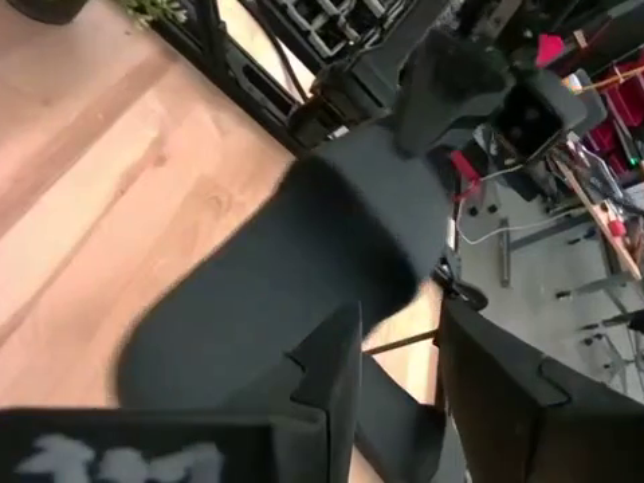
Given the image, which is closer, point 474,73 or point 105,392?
point 474,73

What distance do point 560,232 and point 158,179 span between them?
3003mm

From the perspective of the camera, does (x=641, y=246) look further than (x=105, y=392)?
Yes

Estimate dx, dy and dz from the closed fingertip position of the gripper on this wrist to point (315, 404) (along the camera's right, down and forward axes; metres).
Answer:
(-0.020, 0.003, -0.049)

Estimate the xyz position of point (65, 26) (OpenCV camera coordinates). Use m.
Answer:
(-0.252, -0.212, 0.446)

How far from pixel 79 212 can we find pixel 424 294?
0.506m

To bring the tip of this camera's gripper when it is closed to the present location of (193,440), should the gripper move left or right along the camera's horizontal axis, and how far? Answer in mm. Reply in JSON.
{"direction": "left", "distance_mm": 30}

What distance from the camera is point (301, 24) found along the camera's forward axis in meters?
2.036

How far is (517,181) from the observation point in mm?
2642

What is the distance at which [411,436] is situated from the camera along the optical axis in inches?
19.29

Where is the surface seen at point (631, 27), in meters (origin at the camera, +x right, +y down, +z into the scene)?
(2.739, -1.897, 3.605)

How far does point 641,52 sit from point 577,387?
4.924 meters

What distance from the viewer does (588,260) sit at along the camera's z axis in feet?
13.497

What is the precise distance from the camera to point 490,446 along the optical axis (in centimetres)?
7.2

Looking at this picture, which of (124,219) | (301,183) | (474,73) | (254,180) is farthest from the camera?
(254,180)

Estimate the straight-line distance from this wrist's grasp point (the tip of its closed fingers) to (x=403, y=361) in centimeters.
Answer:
52.9

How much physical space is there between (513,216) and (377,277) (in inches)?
138.28

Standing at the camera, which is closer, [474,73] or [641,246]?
[474,73]

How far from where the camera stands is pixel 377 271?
0.208 meters

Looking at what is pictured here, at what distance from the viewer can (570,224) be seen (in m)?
2.755

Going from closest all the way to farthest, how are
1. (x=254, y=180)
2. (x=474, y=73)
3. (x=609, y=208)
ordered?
(x=474, y=73), (x=254, y=180), (x=609, y=208)

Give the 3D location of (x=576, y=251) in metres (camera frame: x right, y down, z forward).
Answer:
(2.623, 0.103, 4.256)

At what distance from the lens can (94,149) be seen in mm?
420

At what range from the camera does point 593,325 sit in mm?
3660

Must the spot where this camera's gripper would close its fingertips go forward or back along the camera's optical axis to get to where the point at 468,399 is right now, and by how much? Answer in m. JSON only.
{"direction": "back", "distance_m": 0.027}

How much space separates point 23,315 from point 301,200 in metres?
0.253

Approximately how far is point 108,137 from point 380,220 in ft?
1.116
